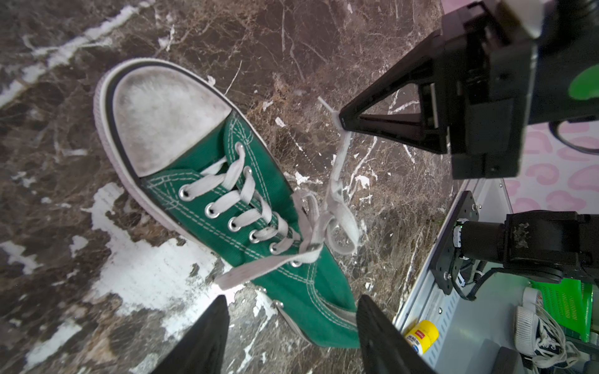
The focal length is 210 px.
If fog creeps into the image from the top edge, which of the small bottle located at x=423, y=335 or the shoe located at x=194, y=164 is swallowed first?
The shoe
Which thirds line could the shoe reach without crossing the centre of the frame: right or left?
Left
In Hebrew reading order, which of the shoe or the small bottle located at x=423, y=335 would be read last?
The shoe
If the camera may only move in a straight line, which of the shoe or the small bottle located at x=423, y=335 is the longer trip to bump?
The small bottle
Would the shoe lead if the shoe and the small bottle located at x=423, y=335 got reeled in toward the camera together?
Yes
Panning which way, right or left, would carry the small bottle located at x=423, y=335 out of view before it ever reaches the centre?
Left
